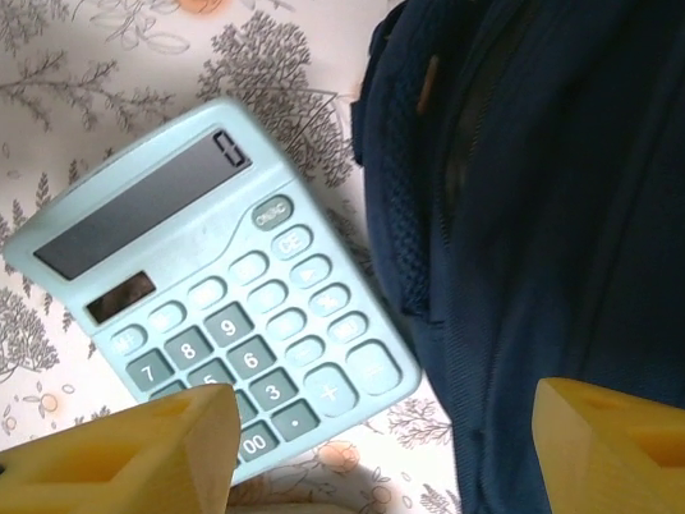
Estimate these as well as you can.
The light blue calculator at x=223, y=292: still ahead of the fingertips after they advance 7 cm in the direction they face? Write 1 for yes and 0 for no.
1
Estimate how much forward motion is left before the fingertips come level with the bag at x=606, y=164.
approximately 0.059 m
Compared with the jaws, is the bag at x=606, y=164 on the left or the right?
right
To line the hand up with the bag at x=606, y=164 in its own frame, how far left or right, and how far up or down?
0.062 m right and 0.027 m up
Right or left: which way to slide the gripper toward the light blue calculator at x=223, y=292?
left
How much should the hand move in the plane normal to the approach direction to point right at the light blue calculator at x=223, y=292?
0.065 m left and 0.044 m down
